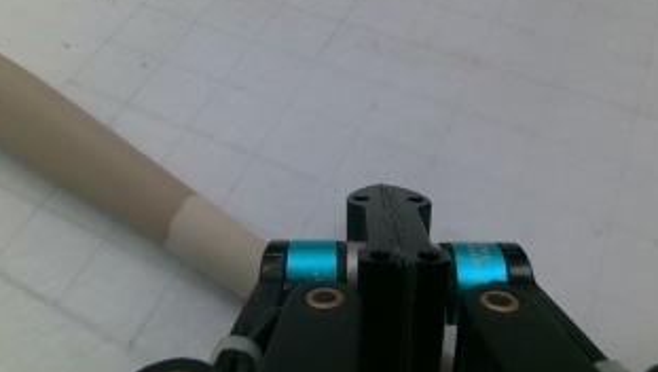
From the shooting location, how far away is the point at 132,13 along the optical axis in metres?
0.168

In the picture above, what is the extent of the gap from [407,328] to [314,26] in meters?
0.117

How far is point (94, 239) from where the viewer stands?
0.405 ft

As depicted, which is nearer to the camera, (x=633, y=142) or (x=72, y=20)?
(x=633, y=142)

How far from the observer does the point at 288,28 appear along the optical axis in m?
0.159

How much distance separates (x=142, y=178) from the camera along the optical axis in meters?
0.117

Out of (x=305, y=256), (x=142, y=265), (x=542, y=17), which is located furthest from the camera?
(x=542, y=17)

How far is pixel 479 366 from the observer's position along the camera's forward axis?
6.0 centimetres

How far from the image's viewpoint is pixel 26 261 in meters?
0.122

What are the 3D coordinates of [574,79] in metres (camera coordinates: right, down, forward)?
(0.076, -0.033, 0.141)

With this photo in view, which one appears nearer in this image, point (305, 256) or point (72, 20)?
point (305, 256)

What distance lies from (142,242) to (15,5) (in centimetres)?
11.8

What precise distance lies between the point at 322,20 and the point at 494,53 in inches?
2.30

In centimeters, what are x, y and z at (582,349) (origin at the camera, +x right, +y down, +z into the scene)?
(3.5, 2.2, 6.1)

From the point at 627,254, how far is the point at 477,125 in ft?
0.170

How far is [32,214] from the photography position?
5.06 inches

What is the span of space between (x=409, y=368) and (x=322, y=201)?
59 mm

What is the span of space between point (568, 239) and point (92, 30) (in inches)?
6.59

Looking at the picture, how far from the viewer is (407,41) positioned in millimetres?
153

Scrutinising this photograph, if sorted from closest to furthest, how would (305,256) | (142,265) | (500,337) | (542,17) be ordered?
(500,337)
(305,256)
(142,265)
(542,17)

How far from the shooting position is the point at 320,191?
4.98 inches

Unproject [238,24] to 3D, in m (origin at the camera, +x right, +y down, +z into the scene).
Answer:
(-0.031, -0.056, 0.162)

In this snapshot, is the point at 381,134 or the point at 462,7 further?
the point at 462,7
